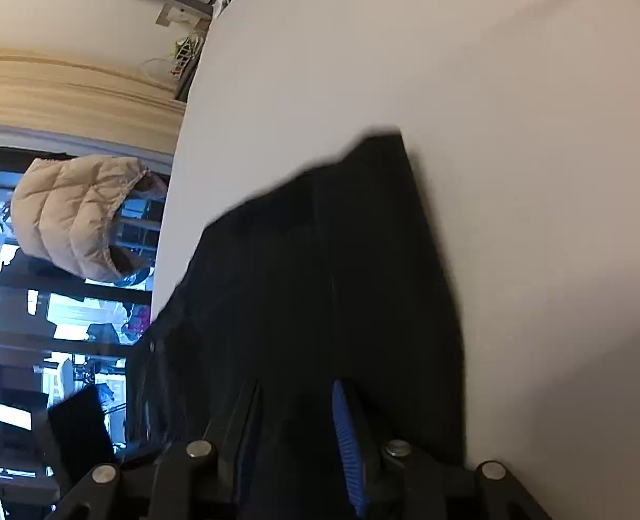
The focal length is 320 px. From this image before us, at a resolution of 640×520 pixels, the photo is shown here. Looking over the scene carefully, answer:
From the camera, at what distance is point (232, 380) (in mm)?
186

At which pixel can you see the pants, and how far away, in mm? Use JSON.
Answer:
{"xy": [347, 282], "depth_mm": 128}

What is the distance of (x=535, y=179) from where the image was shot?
85 mm

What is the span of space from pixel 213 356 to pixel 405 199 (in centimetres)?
17.2

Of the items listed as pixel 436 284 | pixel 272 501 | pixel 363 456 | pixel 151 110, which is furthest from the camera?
pixel 151 110

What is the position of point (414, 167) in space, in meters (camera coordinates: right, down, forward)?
(0.039, -0.039, 0.127)

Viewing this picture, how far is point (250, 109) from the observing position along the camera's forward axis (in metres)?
0.30

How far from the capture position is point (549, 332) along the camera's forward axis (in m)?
0.07

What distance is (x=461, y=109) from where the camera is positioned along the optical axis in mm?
112

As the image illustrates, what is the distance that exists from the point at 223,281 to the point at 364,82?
0.16 meters

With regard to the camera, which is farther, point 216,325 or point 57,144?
point 57,144

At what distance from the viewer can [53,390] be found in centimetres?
171.2

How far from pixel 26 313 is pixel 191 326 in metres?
2.60

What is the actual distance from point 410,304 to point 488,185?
5.0cm

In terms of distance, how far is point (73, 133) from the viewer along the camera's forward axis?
3.709 feet

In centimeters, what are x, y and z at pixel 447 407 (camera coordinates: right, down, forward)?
(4.1, 4.5, 8.8)

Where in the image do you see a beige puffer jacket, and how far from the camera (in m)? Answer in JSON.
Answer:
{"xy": [80, 214], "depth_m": 0.923}

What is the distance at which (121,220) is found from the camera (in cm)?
118.6

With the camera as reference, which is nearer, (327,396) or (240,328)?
(327,396)
